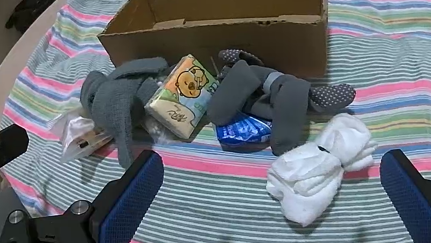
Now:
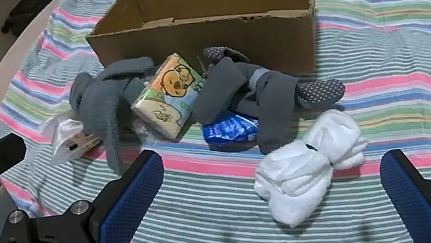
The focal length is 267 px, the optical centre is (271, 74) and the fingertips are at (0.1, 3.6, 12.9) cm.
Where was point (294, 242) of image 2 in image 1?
[305, 241]
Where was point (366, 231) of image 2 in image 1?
[373, 231]
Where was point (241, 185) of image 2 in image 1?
[253, 185]
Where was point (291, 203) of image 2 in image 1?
[303, 203]
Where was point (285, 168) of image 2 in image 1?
[298, 168]
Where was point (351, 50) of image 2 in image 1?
[360, 56]
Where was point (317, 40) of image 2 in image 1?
[329, 45]
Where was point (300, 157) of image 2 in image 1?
[313, 159]
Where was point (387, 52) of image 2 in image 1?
[395, 59]
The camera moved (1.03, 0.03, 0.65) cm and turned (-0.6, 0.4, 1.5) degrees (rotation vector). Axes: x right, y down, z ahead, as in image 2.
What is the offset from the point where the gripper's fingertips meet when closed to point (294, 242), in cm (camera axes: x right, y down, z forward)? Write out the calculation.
Match in image 1: (305, 241)
Lens distortion: too large to triangulate
Depth by eye ≈ 17.7 cm
Right of the camera ≈ 1.8 cm
Down from the camera ≈ 13.0 cm
Offset = (right, down, depth) - fingertips = (1.8, 13.0, 17.7) - (0.1, 3.6, 12.9) = (1.7, 9.4, 4.8) cm
If I closed now, would that point be between the fingertips? no
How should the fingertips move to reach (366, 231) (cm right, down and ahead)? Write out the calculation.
Match in image 1: (373, 231)
Lens distortion: too large to triangulate
Depth by eye ≈ 17.1 cm
Right of the camera ≈ 7.4 cm
Down from the camera ≈ 12.1 cm
Offset = (right, down, depth) - fingertips = (7.4, 12.1, 17.1) - (0.1, 3.6, 12.9) = (7.3, 8.5, 4.2) cm
If I closed now, would that point be between the fingertips? no
